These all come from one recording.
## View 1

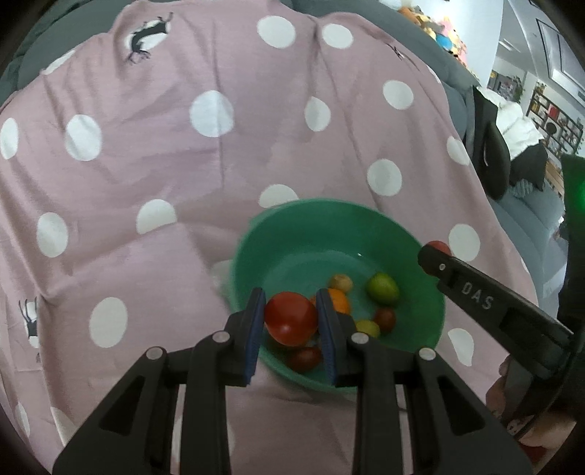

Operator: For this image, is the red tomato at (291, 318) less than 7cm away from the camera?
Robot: no
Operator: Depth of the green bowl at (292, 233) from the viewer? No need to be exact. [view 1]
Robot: 26cm
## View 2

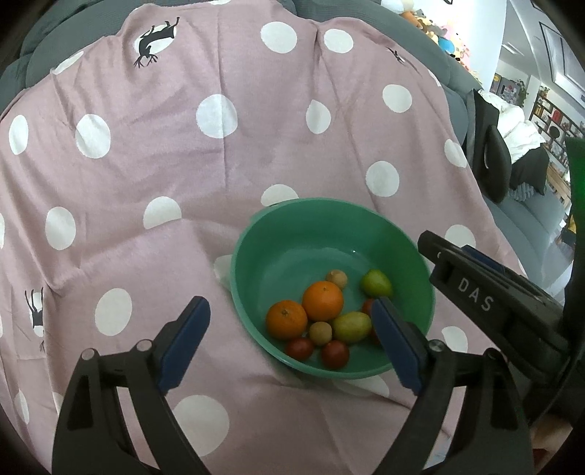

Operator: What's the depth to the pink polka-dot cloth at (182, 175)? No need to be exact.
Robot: 32cm
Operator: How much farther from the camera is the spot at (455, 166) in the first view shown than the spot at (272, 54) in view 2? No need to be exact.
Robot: 7cm
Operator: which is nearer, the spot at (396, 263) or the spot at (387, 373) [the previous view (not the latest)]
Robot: the spot at (387, 373)
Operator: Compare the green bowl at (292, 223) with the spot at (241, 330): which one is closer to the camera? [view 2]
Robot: the spot at (241, 330)
